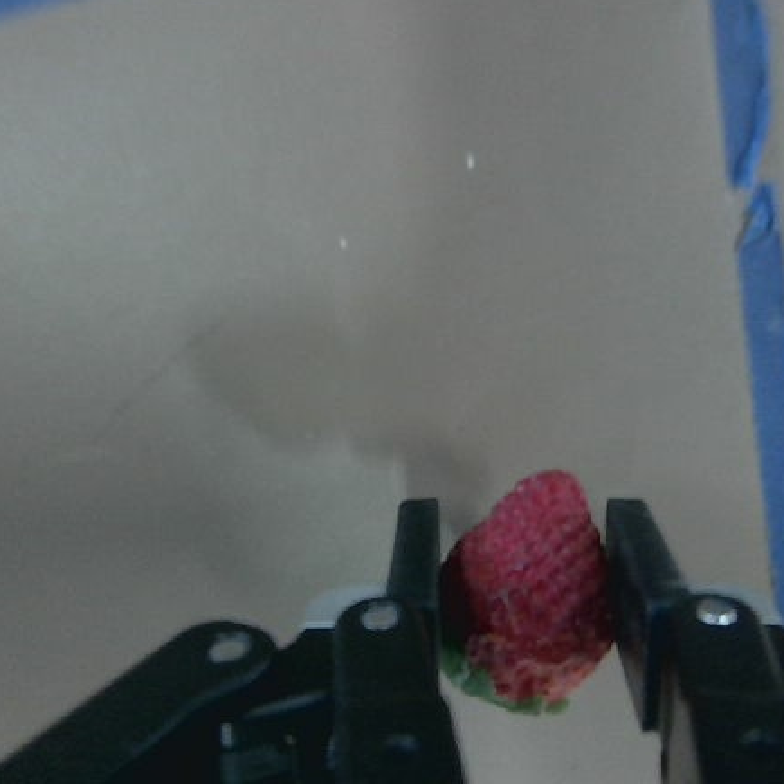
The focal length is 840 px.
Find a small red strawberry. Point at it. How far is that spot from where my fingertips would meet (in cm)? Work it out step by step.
Where the fingertips would meet: pixel (525, 553), depth ≈ 15.9 cm
Small red strawberry: pixel (525, 575), depth ≈ 14.7 cm
Ahead = object depth - fingertip depth = 14.7 - 15.9 = -1.2 cm
Right of the fingertips ≈ -0.1 cm
Down from the fingertips ≈ 0.1 cm
Straight-line distance = √(ahead² + right² + down²) = √((-1.2)² + (-0.1)² + 0.1²) = 1.2 cm
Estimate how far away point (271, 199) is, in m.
0.137
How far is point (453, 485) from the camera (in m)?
0.164
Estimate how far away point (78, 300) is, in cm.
13.6
